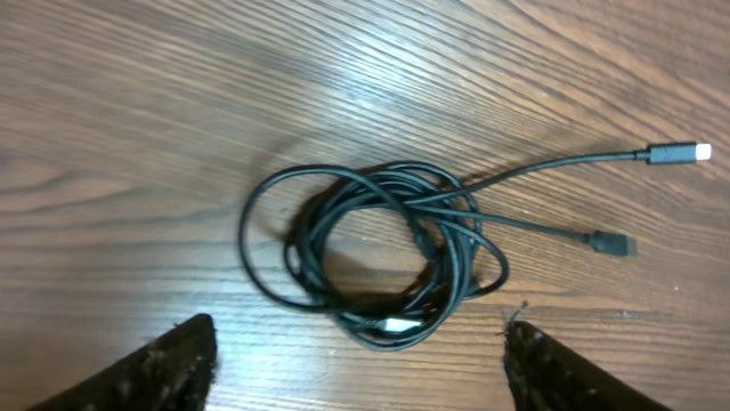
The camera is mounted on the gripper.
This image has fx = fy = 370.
The image puts the spot at x=305, y=208 at a depth of 222 mm.
The depth of the spot at x=86, y=195 is 199 mm.
Weighing the spot at x=543, y=311 against the spot at x=449, y=153 for camera distance, the nearer is the spot at x=449, y=153.
